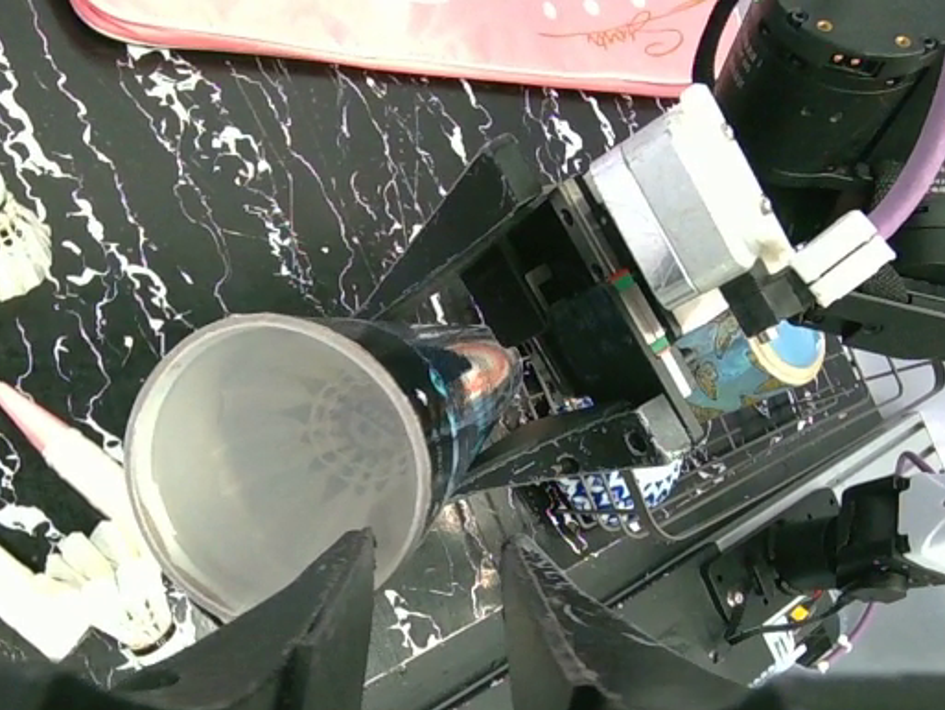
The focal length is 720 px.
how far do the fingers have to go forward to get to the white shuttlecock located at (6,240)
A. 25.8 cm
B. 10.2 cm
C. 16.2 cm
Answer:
A
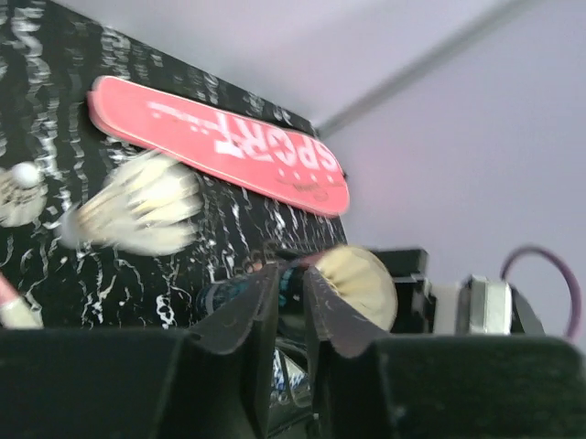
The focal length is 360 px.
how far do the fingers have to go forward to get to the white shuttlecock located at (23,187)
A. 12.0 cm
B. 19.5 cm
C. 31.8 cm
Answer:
B
